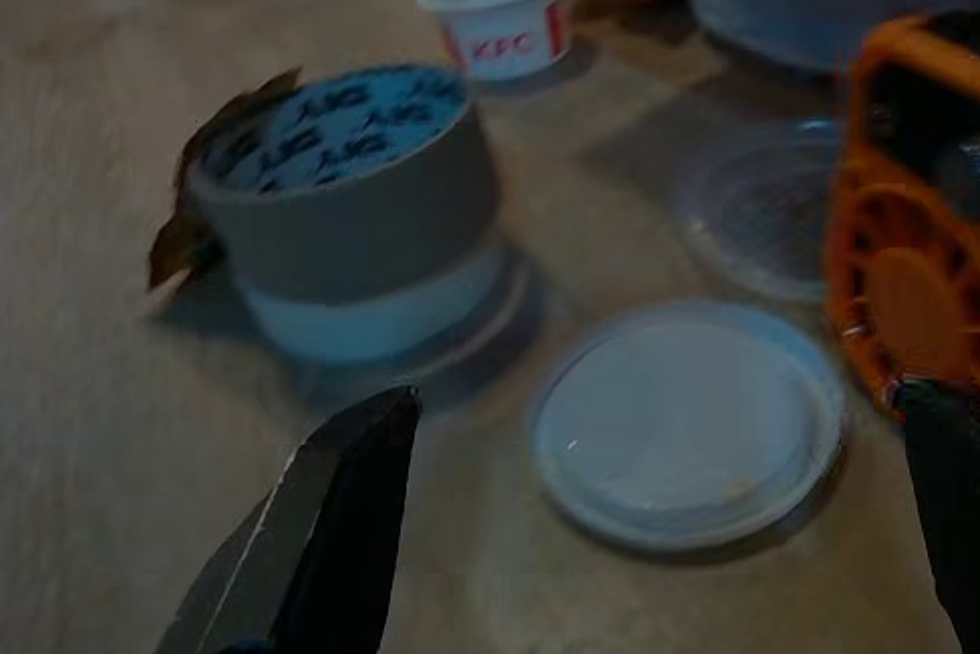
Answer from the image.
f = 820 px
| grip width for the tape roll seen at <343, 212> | 7.3cm |
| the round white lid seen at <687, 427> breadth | 7.0cm |
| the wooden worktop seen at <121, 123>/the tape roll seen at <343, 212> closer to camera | The tape roll |
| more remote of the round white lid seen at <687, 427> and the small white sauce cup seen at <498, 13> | The small white sauce cup |
